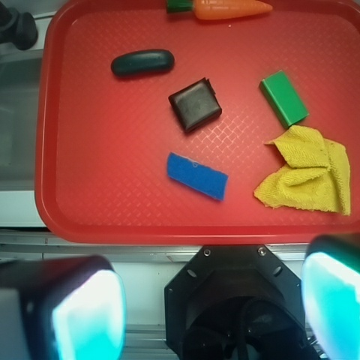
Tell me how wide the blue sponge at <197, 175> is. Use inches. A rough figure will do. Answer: Close to 1 inch.
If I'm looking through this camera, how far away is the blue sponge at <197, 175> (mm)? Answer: Looks like 255 millimeters.
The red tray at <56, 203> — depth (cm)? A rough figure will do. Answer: That's 26 centimeters.
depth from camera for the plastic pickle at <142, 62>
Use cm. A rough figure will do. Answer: Looks like 26 centimeters.
